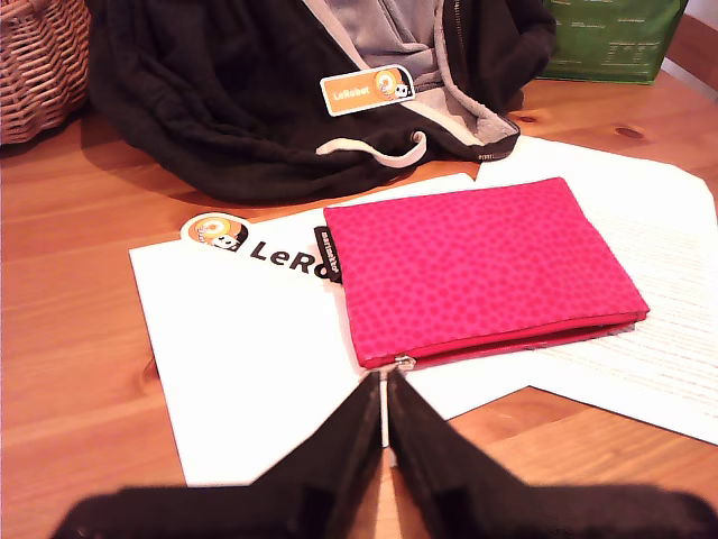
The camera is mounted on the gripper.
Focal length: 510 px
**How far are pixel (560, 156) and pixel (477, 168) from each other in centimeters? Answer in a sentence.**
My estimate is 8.9 centimeters.

**What is the distance between the camera and pixel (191, 299) in centimeters? Tell me briefly.**
Looks like 34.7 centimeters.

**What distance separates pixel (477, 168) from the camera in centimeters? Answer in a sentence.**
It's about 47.2 centimeters away.

**Guess how far pixel (269, 203) is from the lens. [centimeters] Answer in a sentence.**
Its depth is about 42.0 centimeters.

**Please report the distance between the lens and pixel (560, 156). [centimeters] Tell me briefly.**
About 49.4 centimeters.

**how far away is pixel (274, 447) from the camera in this shot
[centimeters] Tell me briefly.**
Roughly 28.4 centimeters.

